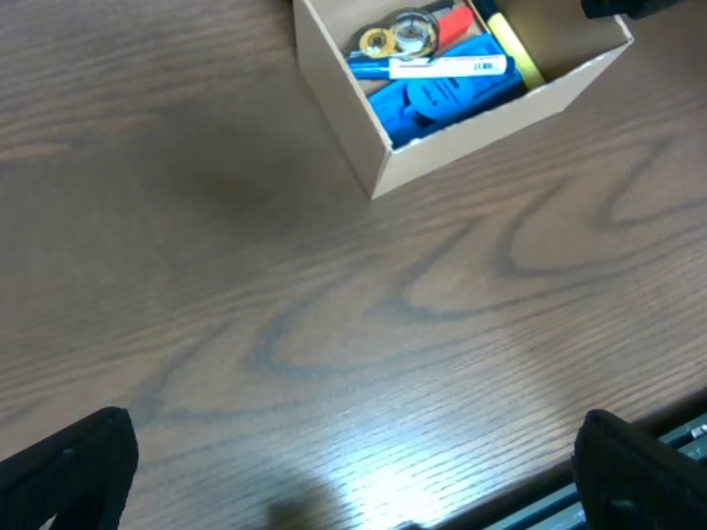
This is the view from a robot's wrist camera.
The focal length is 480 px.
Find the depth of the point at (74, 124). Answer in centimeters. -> 38.4
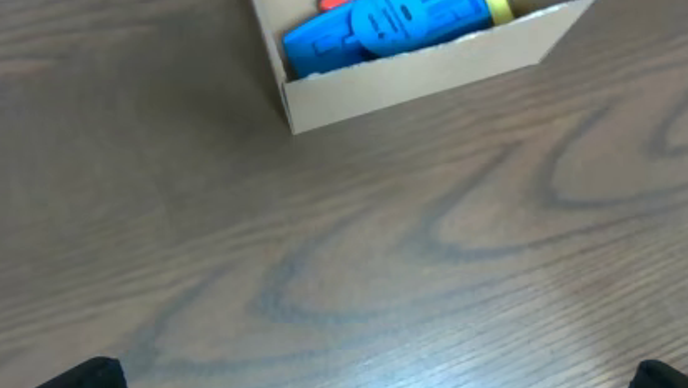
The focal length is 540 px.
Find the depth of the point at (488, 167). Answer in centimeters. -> 38.4
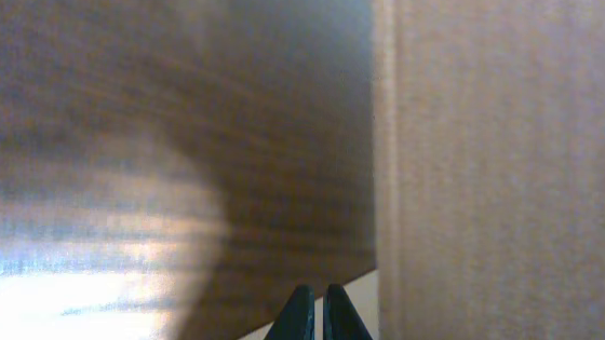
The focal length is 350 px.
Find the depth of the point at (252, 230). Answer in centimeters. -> 16.3
